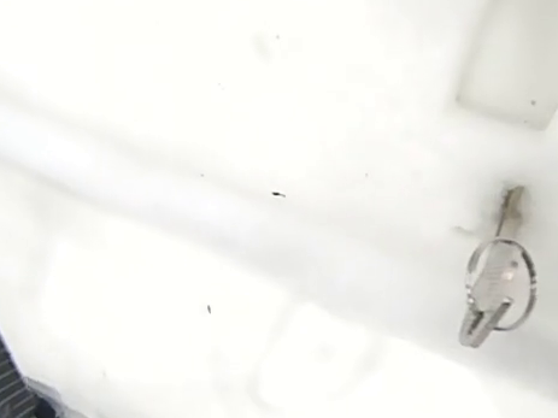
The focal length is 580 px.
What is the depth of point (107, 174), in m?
0.18
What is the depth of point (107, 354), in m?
0.27
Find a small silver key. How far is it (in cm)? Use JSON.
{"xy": [495, 272], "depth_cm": 14.0}
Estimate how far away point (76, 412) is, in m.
0.30
